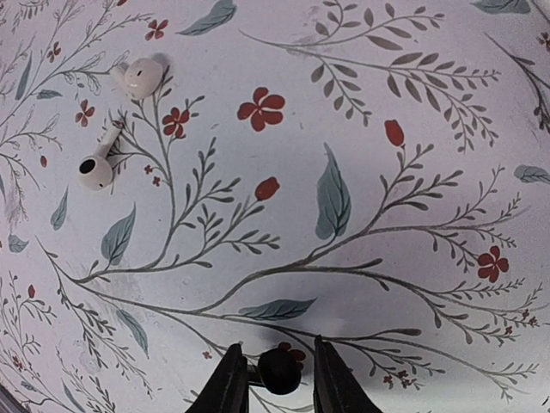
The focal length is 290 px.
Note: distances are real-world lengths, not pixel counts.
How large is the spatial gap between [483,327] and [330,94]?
0.108 m

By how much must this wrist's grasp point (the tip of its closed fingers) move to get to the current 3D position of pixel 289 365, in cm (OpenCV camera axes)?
(0.4, 0.8, 0.6)

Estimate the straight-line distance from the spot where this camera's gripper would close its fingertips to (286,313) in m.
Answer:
0.016

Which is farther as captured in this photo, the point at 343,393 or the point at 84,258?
the point at 84,258

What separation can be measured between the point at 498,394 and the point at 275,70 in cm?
17.0

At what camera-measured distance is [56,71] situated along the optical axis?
126mm

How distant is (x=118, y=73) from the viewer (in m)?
0.108

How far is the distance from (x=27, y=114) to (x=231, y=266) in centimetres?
16.3

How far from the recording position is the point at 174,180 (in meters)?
0.111

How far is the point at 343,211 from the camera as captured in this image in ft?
0.324

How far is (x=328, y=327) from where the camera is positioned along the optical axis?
0.101m

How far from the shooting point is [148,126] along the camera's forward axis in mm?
113

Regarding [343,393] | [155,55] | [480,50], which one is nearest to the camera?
[343,393]

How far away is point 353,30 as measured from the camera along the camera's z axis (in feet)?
0.311

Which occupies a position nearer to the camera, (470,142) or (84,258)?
(470,142)

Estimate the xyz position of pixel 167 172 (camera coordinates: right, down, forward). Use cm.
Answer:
(-4.4, -1.3, 11.2)

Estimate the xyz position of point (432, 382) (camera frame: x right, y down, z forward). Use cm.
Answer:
(6.4, 7.3, 9.3)

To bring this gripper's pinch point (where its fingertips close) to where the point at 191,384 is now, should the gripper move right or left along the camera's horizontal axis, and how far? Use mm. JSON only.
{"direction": "left", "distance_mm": 41}

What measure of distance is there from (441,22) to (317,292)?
0.115m

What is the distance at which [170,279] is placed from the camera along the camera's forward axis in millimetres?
113

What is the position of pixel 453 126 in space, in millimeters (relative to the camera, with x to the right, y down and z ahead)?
(63, -28, 89)

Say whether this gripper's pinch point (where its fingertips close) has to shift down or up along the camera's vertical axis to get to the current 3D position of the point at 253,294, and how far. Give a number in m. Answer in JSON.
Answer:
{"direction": "up", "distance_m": 0.019}

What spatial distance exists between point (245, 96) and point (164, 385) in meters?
0.136

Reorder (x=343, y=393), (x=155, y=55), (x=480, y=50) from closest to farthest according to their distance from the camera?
(x=343, y=393), (x=480, y=50), (x=155, y=55)

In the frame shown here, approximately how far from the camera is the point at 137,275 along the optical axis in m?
0.117

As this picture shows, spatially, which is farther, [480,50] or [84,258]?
[84,258]

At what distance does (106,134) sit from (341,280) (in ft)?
0.372
